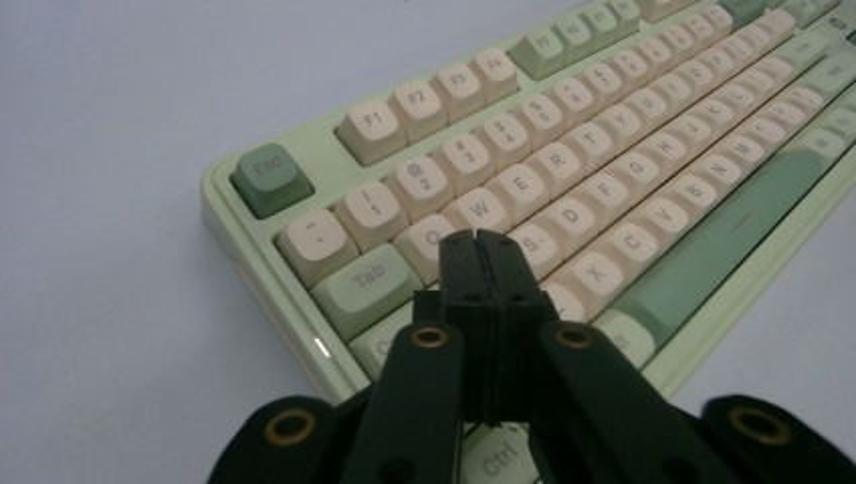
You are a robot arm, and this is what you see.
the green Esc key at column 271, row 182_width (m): 0.018
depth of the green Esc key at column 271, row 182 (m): 0.129
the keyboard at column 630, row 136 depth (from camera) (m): 0.168
